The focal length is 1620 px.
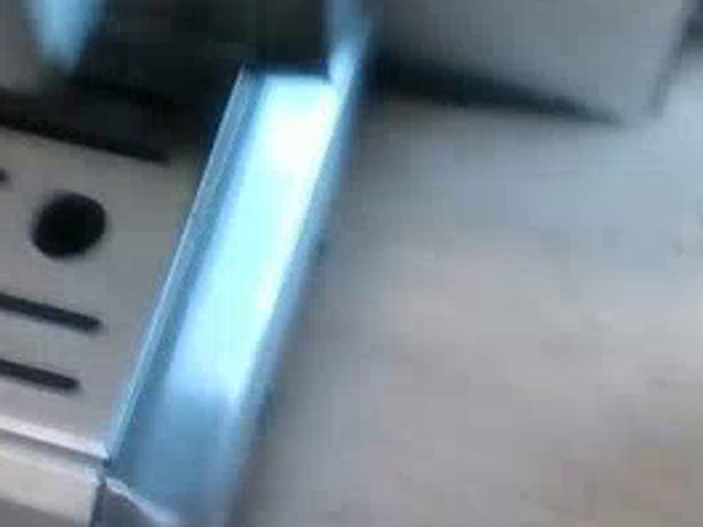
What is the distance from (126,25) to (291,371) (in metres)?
0.10

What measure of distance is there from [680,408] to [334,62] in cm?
12.6

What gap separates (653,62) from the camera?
43.5cm

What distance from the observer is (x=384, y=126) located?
469mm

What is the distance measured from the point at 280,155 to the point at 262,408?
0.211ft

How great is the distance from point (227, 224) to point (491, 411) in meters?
0.09

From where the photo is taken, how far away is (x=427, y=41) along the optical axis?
452mm

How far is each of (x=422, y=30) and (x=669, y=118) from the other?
7.6 cm

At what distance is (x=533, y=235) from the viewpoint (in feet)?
1.49

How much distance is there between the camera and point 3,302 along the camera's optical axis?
38.7cm

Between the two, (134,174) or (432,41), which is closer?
(134,174)

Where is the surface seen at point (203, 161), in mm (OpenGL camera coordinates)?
(-37, 25, -402)

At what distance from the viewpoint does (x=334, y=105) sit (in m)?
0.41

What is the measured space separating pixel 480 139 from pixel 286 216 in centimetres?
8.8

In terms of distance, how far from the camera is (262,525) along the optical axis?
1.390ft

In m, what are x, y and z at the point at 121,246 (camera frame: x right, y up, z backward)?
(-0.056, 0.004, -0.392)

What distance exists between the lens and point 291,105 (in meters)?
0.41

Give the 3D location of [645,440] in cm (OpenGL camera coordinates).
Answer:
(7.5, -4.5, -43.1)

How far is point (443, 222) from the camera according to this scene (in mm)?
457

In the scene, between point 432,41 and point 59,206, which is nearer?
point 59,206

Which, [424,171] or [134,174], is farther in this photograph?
[424,171]
